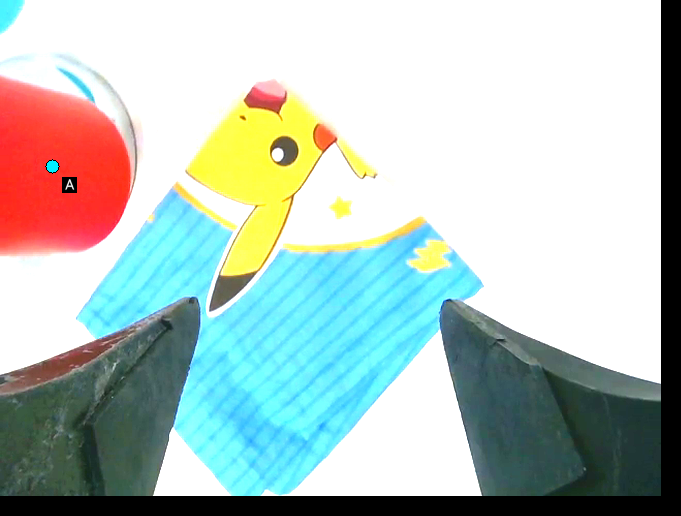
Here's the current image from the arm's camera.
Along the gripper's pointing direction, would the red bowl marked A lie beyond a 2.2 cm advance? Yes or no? yes
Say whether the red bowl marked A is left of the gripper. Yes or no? yes
